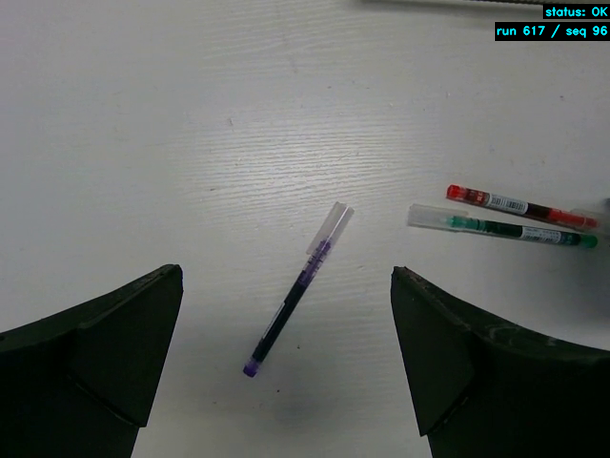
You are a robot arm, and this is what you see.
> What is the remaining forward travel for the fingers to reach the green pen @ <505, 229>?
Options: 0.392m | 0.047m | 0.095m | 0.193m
0.095m
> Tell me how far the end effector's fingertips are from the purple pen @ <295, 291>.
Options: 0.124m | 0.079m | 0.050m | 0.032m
0.124m
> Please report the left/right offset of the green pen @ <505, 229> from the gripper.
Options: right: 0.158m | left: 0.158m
right: 0.158m
